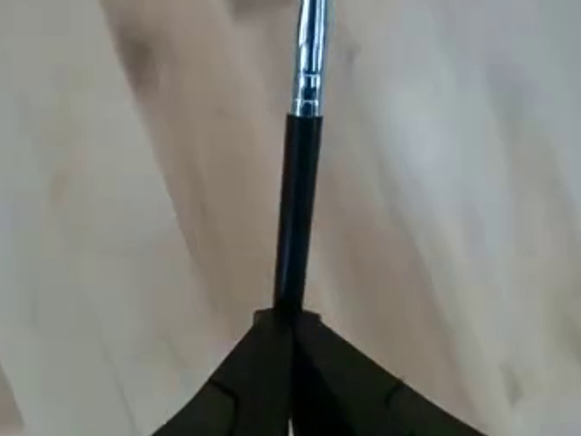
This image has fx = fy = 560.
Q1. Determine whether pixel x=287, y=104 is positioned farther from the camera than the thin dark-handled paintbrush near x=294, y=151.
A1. Yes.

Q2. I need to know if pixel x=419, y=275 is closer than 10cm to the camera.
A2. No.

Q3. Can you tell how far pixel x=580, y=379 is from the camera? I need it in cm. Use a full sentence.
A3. The range from the camera to pixel x=580, y=379 is 20.6cm.

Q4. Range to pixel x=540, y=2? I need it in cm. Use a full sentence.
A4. Pixel x=540, y=2 sits 20.0cm from the camera.

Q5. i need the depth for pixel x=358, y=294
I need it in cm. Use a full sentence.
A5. Pixel x=358, y=294 lies at roughly 20.6cm from the camera.

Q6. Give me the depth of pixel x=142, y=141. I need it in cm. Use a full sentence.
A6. Seen from the camera, pixel x=142, y=141 lies at a depth of 20.4cm.

